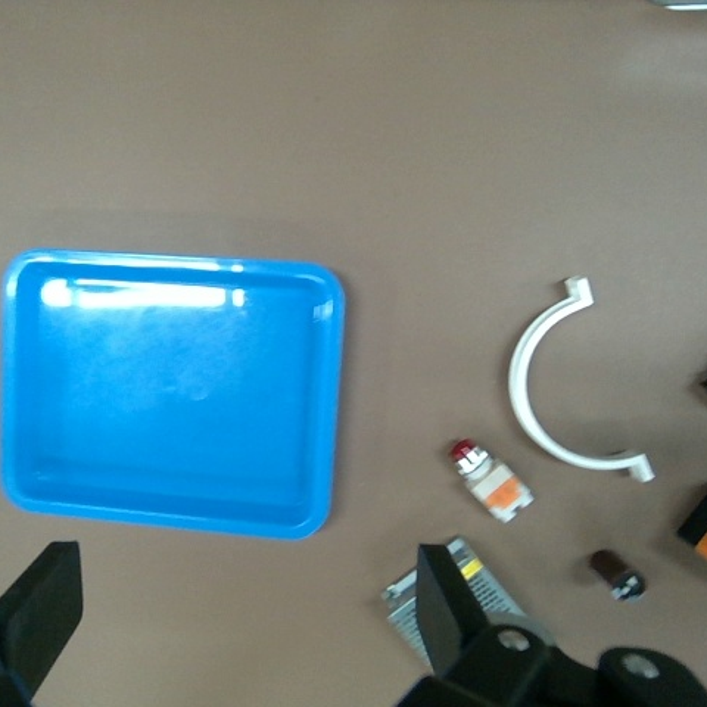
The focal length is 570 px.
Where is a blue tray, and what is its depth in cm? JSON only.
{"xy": [170, 383], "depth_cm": 58.0}
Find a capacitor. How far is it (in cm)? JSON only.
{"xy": [628, 585], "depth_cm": 50.6}
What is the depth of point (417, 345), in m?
0.555
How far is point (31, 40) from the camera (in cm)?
56.9
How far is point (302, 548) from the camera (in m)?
0.581
